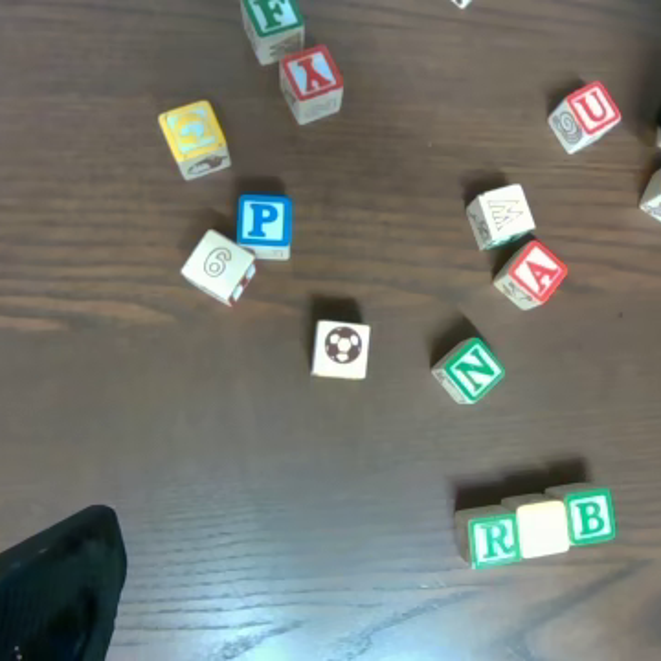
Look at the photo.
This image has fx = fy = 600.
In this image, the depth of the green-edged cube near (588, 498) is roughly 35.6 cm.
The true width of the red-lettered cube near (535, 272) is 3.9 cm.
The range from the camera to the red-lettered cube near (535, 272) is 36.7 cm.
